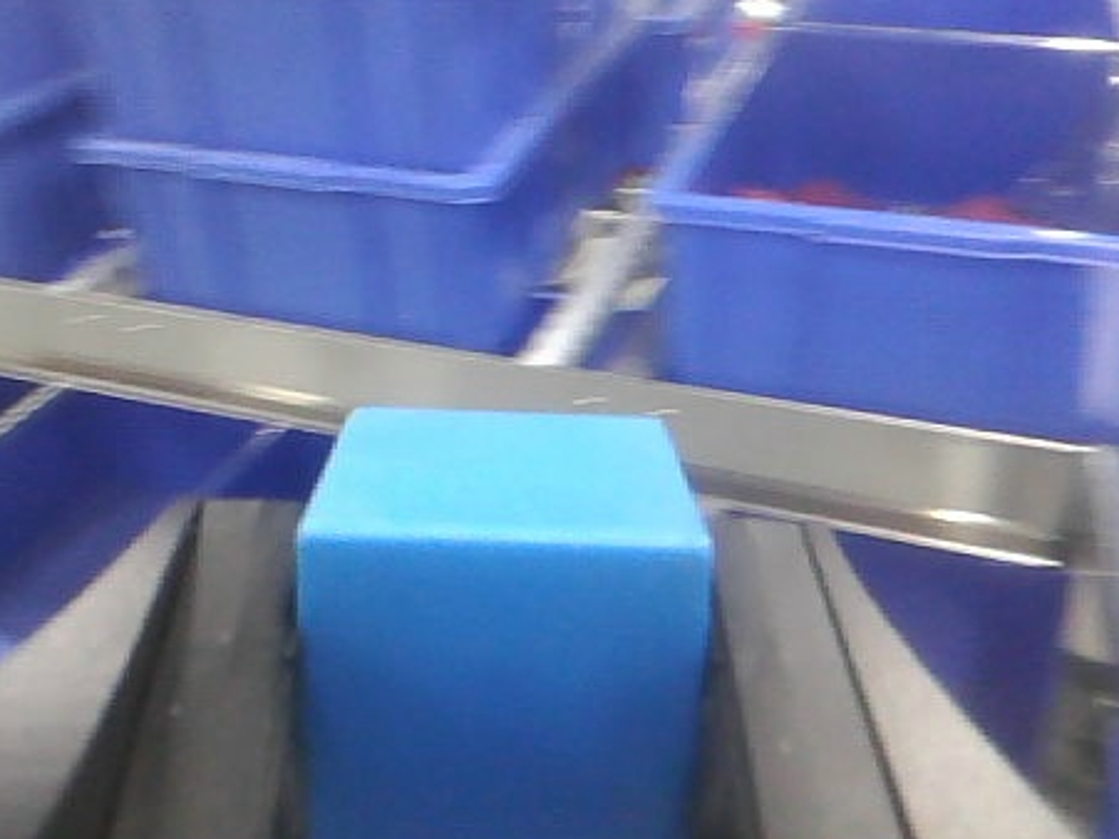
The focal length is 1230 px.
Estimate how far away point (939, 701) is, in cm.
8.9
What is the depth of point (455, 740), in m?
0.102
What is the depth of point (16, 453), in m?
1.541
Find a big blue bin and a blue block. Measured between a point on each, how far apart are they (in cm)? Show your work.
Big blue bin: pixel (909, 314), depth ≈ 80.9 cm
Blue block: pixel (507, 564), depth ≈ 9.5 cm
Gap in the image plane ≈ 29.1 cm
Depth gap = 80.9 − 9.5 = 71.4 cm
Distance = √(gap in the image plane² + depth gap²) = √(29.1² + 71.4²) = 77.1 cm
